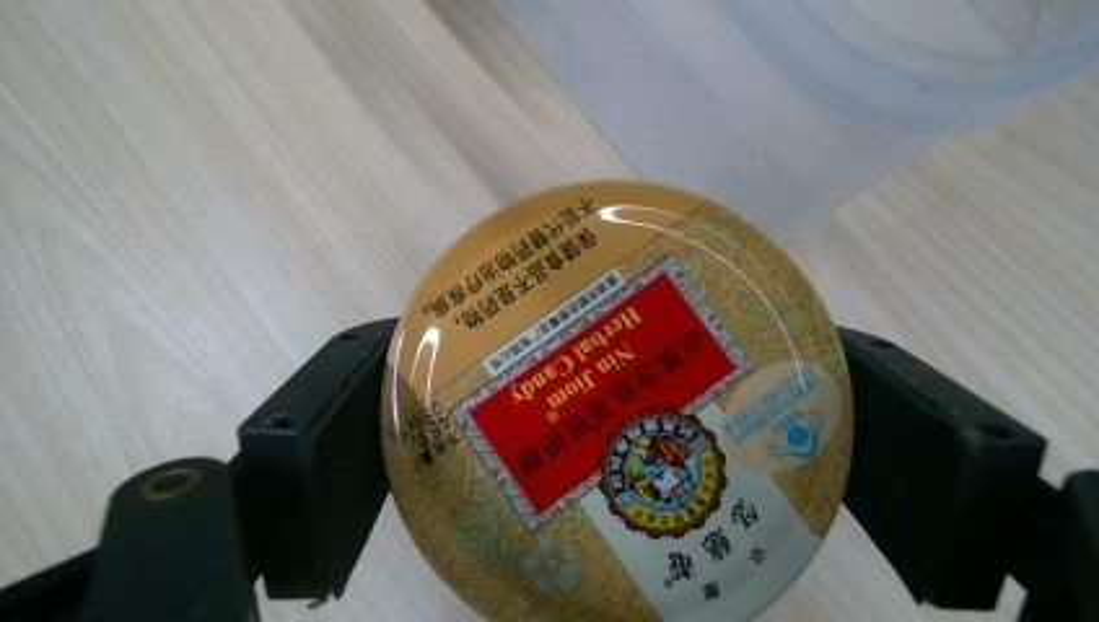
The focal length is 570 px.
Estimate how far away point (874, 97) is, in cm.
20.9
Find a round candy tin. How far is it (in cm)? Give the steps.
Location: (620, 421)
Edges: (384, 401), (851, 401)
Apparent span = 851 - 384 = 467 px
Physical span ≈ 6.0 cm
Depth = focal length · physical span / apparent span = 570 · 6.0 / 467 = 7.3 cm
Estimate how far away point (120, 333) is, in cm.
17.9
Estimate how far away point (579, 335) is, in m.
0.072
